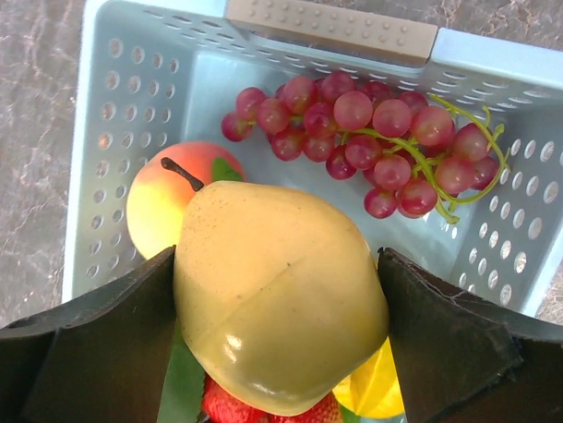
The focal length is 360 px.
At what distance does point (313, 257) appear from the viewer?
0.109 meters

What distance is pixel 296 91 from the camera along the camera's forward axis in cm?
18.1

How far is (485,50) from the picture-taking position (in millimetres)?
118

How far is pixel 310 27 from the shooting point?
0.430 feet

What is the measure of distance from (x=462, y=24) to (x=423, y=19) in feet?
0.067

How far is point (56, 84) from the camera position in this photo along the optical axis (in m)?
0.265

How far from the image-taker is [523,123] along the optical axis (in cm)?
16.2

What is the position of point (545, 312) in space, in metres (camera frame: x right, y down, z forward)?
(0.156, 0.060, 0.208)

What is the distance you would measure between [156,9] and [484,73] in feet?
0.429

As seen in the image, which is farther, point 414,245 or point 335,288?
point 414,245

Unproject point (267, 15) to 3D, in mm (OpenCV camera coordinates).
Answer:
(-5, -74, 134)

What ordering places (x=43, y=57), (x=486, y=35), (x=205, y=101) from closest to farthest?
(x=486, y=35), (x=205, y=101), (x=43, y=57)

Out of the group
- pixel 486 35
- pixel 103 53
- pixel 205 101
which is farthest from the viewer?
pixel 205 101

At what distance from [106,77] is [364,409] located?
0.221 metres

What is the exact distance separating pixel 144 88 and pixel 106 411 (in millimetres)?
162

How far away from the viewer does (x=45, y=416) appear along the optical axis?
0.216ft

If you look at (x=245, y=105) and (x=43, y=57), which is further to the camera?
(x=43, y=57)

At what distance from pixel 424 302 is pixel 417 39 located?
8.8 centimetres

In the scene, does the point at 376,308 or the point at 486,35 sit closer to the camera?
the point at 376,308

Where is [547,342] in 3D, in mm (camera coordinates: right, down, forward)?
(40, 20, 53)

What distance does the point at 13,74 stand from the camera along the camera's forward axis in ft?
0.894

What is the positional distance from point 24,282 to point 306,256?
0.315 metres

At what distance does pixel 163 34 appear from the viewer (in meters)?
0.190
